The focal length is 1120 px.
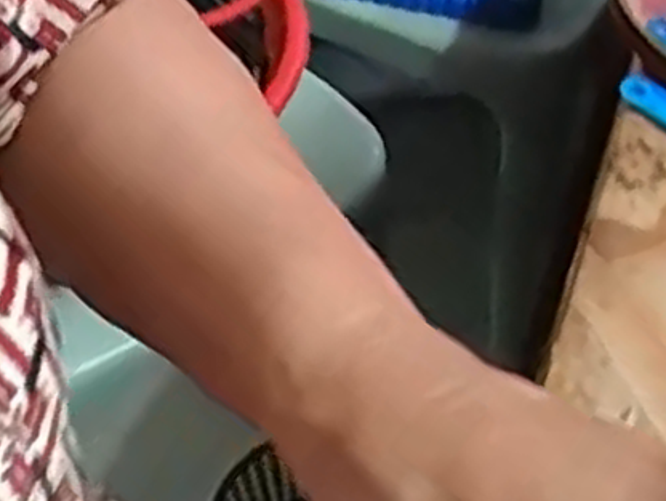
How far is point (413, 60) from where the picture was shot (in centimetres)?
98.9

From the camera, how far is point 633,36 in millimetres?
483

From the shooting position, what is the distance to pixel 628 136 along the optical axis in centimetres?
44.9

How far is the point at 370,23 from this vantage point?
0.98m

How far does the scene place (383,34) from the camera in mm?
986

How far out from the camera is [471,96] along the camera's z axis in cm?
97.8
